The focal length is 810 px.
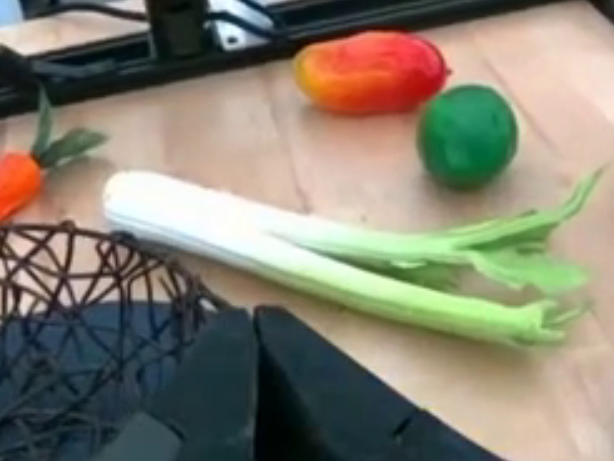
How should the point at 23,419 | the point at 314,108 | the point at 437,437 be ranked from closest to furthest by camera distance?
the point at 437,437 < the point at 23,419 < the point at 314,108

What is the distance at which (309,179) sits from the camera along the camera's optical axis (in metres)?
0.608

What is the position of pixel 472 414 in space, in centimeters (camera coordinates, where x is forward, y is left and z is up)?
(45.8, -8.5, -9.8)

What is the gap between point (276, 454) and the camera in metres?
0.088

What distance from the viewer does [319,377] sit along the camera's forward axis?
0.084 metres

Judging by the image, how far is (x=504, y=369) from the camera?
47.8cm

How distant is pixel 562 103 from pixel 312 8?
0.783 ft

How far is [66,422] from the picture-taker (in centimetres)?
45.6

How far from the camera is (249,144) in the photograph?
2.123 feet

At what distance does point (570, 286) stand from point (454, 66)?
26.9 cm

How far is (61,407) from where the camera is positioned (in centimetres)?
45.9

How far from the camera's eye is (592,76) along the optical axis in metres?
0.673

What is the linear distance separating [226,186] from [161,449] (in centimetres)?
54.9

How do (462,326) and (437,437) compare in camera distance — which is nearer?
(437,437)

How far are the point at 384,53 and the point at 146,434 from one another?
1.934 ft

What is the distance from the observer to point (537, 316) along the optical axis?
46.2 centimetres

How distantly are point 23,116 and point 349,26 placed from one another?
0.989ft

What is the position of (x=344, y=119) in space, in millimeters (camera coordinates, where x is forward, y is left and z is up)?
(659, -27, 89)

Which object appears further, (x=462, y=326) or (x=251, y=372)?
(x=462, y=326)

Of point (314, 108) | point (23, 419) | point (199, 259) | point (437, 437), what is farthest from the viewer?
point (314, 108)

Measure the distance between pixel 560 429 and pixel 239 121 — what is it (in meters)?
0.345

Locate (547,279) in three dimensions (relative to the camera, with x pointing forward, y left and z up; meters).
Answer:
(0.497, -0.134, -0.027)

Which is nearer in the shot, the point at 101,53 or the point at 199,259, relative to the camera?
the point at 199,259
